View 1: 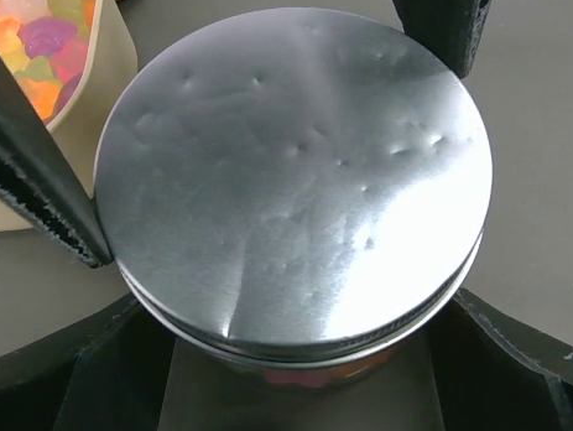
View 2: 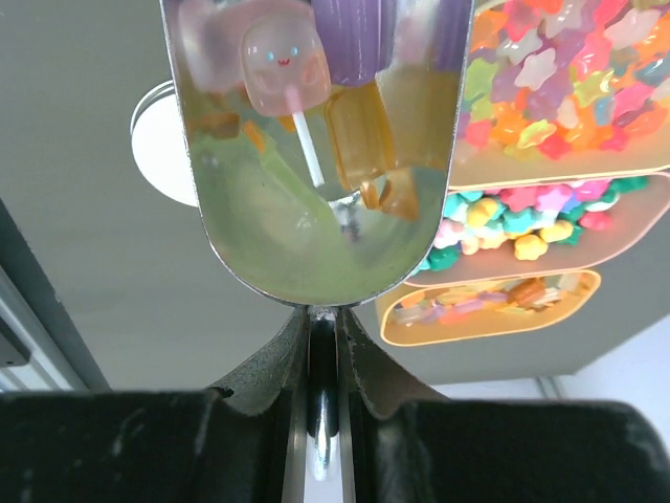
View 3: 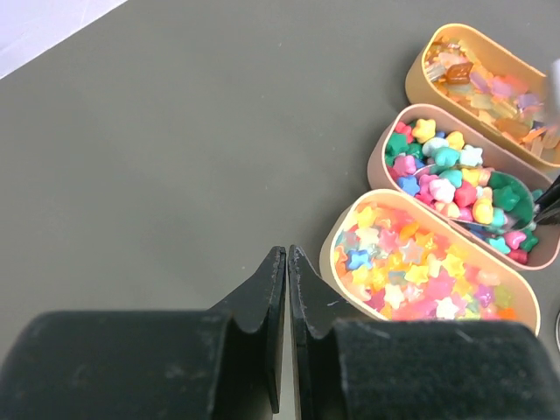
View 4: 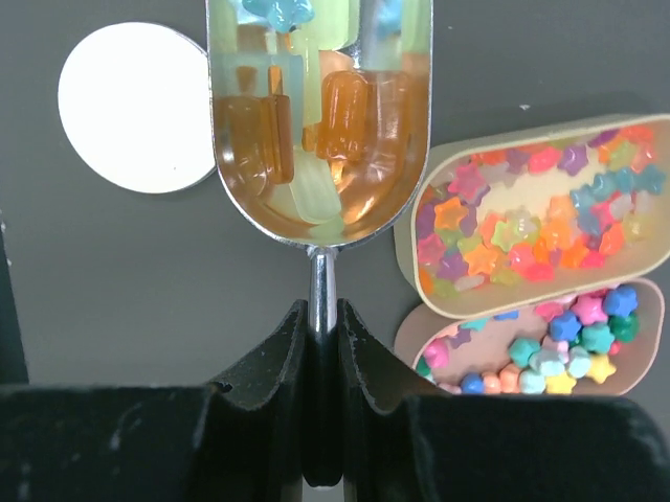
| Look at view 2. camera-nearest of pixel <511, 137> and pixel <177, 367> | pixel <511, 137> |
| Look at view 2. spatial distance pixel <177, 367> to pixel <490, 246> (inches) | 14.3 |
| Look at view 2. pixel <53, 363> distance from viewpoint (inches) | 16.4 |
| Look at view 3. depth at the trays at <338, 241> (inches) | 11.7 |
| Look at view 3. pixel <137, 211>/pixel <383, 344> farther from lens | pixel <137, 211> |
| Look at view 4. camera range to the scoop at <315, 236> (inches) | 4.3 |
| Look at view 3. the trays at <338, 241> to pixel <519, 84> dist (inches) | 11.2 |
